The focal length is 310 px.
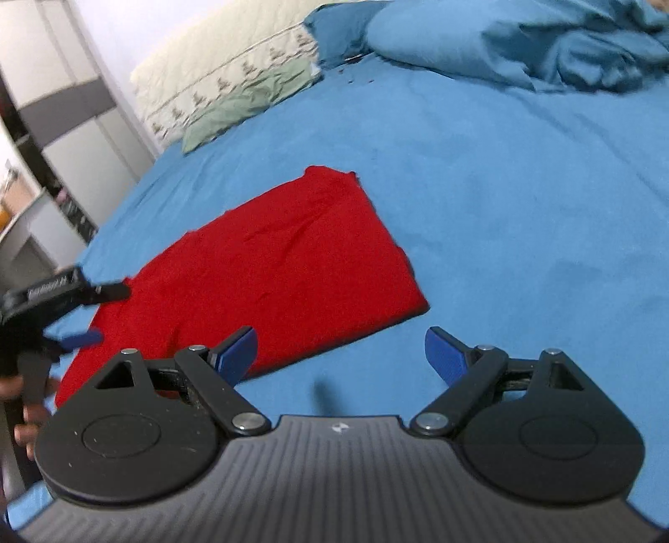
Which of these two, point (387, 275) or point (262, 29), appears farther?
point (262, 29)

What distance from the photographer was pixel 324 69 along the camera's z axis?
120.7 centimetres

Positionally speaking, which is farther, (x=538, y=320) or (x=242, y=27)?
(x=242, y=27)

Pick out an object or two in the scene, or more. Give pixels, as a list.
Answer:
- garment (275, 267)
- wardrobe (75, 138)

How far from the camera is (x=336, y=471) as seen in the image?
0.152 feet

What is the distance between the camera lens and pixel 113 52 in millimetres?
1158

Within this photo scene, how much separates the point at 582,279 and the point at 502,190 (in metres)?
0.132

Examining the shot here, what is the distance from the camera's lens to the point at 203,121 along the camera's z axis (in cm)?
113.6

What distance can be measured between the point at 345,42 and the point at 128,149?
1.373m

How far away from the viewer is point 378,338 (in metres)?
0.214

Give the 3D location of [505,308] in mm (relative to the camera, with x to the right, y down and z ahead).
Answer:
(112, 29, 187)

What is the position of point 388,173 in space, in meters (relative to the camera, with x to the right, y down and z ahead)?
(0.063, -0.118, 0.385)

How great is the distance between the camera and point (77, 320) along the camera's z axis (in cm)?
49.9

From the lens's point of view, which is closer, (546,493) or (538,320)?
(546,493)

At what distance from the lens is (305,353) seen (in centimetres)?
22.5

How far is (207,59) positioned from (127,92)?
23.94 inches

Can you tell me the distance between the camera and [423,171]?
0.355 metres

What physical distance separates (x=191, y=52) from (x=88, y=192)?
881 mm
